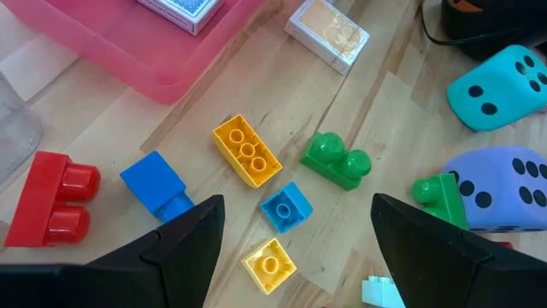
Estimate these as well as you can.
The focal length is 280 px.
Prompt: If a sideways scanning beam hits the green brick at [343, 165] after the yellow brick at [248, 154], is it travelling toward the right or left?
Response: right

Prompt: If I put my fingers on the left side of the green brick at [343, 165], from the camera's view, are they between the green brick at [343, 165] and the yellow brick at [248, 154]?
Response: yes

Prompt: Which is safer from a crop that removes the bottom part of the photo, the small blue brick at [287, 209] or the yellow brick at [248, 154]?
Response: the yellow brick

